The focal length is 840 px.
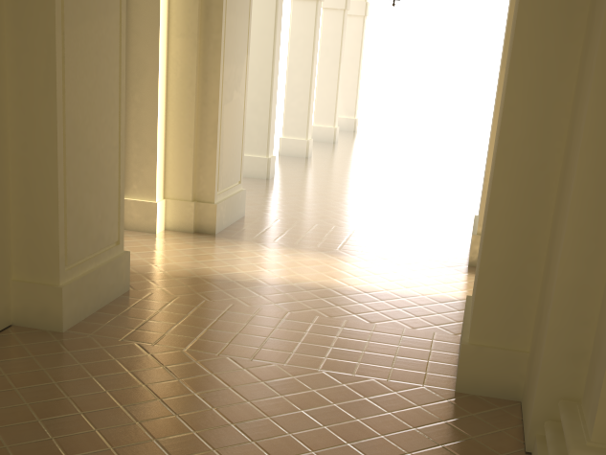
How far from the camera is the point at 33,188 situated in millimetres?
7318

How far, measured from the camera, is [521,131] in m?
6.39

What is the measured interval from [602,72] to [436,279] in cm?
531

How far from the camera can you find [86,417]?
19.1ft

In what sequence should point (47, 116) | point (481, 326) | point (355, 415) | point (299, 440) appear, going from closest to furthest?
point (299, 440) < point (355, 415) < point (481, 326) < point (47, 116)

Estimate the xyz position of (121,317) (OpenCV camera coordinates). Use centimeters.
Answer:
(-175, 87, 801)

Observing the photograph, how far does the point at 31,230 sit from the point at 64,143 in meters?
0.82

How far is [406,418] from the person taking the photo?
6.23 meters

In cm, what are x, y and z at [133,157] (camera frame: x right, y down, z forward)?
(-228, -92, 1146)

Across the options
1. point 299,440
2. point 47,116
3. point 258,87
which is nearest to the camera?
point 299,440

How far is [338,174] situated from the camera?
18.3 m

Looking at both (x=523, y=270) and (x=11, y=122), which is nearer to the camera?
(x=523, y=270)

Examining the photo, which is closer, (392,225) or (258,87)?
(392,225)

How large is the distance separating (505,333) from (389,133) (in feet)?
72.2

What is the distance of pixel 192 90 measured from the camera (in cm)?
1142

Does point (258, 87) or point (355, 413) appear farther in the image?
point (258, 87)

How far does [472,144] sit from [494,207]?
21.0 meters

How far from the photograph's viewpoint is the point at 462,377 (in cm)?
678

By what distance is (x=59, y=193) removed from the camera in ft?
24.0

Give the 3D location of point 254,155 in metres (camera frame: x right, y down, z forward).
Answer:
(-0.97, -1.40, 16.91)

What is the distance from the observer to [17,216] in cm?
740

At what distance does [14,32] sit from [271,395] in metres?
3.63

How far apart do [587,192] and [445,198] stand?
10.9 m
